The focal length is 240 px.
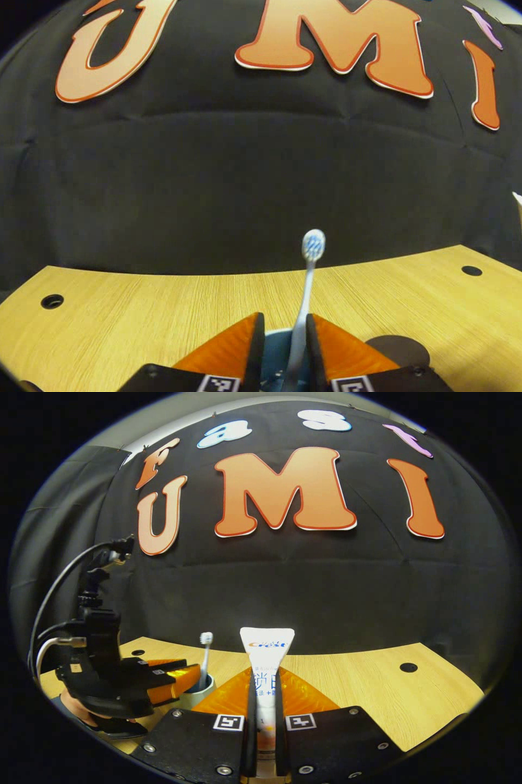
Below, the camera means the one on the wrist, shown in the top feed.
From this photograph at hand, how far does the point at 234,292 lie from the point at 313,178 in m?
0.257

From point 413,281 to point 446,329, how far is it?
0.518 feet

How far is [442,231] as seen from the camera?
437 mm

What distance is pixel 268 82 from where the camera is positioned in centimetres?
32.6

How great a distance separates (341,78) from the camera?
32.8 cm

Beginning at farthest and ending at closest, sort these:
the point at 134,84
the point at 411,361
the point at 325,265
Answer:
1. the point at 325,265
2. the point at 134,84
3. the point at 411,361

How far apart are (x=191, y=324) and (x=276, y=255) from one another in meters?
0.209

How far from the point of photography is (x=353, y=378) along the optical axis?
0.055m

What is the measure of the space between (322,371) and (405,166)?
16.91 inches

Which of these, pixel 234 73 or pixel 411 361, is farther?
pixel 234 73

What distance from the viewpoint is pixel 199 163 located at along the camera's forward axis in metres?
0.357

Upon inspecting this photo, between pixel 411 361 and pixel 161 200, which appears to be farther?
pixel 161 200

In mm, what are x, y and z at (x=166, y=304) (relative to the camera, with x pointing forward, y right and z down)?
(315, -159, 193)

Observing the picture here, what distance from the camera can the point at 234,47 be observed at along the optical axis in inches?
11.87

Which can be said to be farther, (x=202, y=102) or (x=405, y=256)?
(x=405, y=256)

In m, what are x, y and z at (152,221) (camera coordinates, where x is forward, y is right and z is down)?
(0.375, -0.193, 0.047)

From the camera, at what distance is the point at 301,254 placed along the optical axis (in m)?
0.415

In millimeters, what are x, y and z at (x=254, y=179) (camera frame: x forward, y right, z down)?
(372, -11, -30)

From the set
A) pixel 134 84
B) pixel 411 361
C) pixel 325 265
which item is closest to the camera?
pixel 411 361

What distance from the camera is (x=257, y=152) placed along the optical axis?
14.18 inches

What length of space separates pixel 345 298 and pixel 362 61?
0.470m

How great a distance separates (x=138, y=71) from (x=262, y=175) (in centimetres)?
30.8

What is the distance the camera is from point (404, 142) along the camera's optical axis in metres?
0.371
